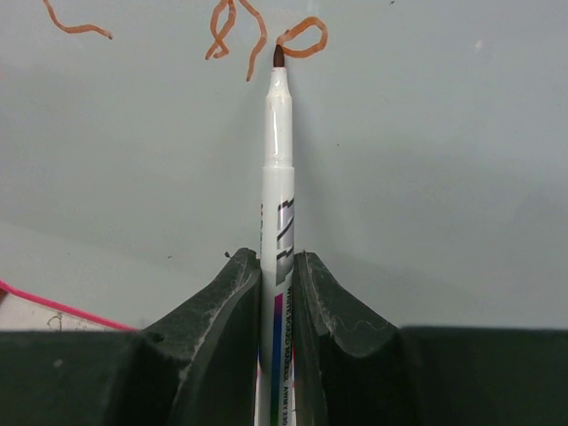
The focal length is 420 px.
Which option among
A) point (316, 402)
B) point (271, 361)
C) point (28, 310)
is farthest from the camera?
point (28, 310)

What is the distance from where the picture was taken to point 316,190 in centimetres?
15.7

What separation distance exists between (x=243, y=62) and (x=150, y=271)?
0.129m

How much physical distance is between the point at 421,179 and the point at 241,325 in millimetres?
87

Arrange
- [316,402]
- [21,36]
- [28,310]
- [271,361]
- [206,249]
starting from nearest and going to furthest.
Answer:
[316,402], [271,361], [21,36], [206,249], [28,310]

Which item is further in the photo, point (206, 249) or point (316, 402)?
point (206, 249)

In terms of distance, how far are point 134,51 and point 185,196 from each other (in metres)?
0.061

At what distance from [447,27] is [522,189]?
5.9 cm

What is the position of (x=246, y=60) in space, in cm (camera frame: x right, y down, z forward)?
(-1.2, -4.8, 13.2)

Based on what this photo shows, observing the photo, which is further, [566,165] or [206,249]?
[206,249]

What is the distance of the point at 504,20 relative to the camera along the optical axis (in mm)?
107

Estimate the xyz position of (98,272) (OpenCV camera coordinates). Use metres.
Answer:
(-0.102, 0.033, 0.232)

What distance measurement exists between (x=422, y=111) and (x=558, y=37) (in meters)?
0.038

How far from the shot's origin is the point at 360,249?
0.560 feet

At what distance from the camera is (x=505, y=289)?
16.5 centimetres

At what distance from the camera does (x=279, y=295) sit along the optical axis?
0.390 ft

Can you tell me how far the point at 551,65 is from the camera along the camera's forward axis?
0.111 metres

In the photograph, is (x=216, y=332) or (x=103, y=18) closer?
(x=216, y=332)

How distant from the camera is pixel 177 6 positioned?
0.413ft

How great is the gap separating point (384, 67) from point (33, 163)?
15.8cm

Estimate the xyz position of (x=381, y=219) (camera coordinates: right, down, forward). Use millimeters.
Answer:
(36, 3, 158)

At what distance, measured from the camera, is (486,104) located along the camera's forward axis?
0.122 meters

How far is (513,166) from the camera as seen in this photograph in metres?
0.131
